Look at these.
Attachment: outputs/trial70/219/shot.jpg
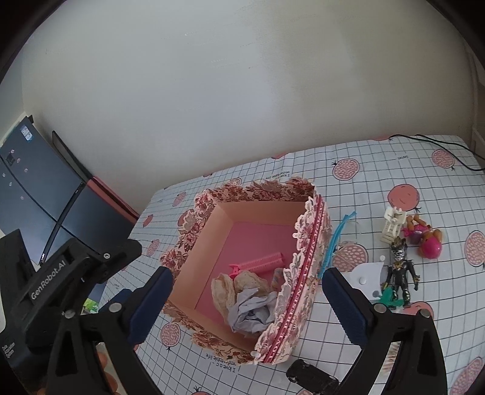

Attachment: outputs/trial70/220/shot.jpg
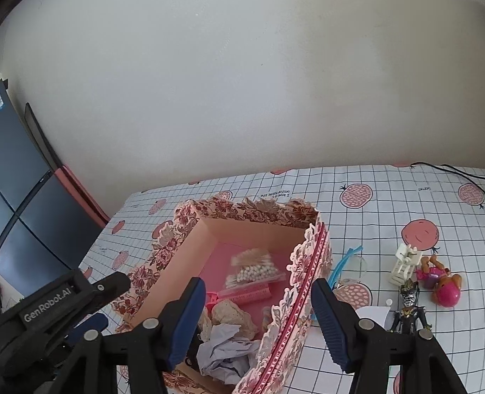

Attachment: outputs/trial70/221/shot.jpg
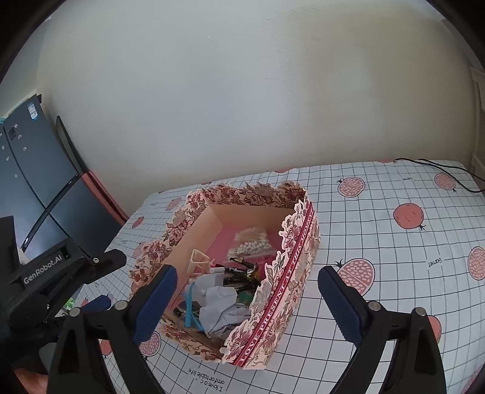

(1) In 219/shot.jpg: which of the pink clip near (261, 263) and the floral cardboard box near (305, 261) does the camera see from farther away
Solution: The pink clip.
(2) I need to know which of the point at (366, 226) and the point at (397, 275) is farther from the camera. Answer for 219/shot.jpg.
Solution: The point at (366, 226).
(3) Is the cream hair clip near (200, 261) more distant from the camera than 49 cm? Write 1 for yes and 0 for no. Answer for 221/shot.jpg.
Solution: 0
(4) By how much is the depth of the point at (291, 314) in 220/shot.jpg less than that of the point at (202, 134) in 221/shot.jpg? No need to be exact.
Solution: 35 cm.
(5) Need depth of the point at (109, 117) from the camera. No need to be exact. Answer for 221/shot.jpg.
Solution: Approximately 58 cm.
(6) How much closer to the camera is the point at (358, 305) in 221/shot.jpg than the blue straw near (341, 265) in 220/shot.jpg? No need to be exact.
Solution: 23 cm.
